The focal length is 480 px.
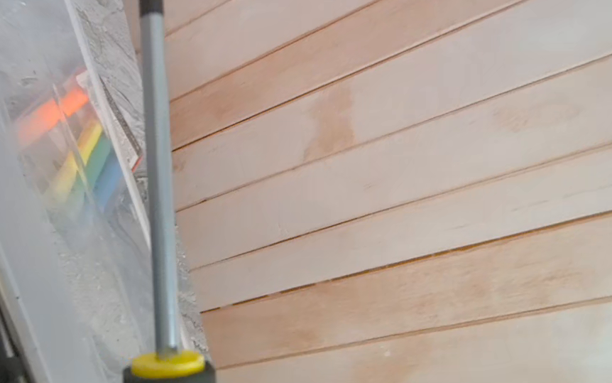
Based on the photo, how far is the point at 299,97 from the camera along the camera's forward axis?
1.782 ft

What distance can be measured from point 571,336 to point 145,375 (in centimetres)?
49.4

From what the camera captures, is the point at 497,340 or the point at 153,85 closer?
the point at 153,85

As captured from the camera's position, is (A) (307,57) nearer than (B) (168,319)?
No

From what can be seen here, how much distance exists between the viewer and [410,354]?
0.519 meters

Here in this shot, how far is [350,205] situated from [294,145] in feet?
0.278

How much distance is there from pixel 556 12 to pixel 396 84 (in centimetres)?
13.2

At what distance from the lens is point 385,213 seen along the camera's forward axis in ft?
1.725

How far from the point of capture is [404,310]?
0.521 m

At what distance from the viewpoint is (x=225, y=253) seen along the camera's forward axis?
55.8 cm

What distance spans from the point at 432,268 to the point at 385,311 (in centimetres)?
6.1

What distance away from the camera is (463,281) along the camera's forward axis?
0.511 metres

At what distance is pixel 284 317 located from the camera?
544mm

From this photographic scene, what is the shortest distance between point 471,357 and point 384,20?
12.55 inches

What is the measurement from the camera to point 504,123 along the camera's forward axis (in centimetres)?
50.7

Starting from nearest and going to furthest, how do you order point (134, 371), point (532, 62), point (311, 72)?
1. point (134, 371)
2. point (532, 62)
3. point (311, 72)

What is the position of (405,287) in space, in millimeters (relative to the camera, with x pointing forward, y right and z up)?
(521, 92, -93)

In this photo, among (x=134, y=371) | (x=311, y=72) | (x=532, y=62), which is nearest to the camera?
(x=134, y=371)

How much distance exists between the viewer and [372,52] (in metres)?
0.529

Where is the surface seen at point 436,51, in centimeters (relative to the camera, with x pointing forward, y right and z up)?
(51.9, 11.4, 12.2)

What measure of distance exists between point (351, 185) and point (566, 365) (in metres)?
0.238

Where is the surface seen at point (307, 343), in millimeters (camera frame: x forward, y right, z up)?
(539, -3, -159)

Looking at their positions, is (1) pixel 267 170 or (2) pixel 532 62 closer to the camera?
(2) pixel 532 62
